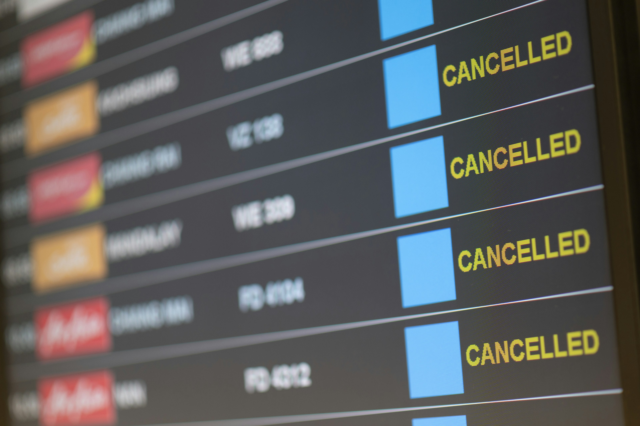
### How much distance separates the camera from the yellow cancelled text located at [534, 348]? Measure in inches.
Around 20.5 inches.

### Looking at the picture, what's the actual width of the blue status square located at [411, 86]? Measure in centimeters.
About 4.7 centimeters.

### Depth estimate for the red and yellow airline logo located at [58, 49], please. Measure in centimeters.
76.5 centimeters.

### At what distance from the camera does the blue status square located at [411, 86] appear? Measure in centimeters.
57.3 centimeters, roughly.

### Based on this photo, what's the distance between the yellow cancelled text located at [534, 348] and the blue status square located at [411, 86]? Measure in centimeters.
Somewhere around 17.0 centimeters.

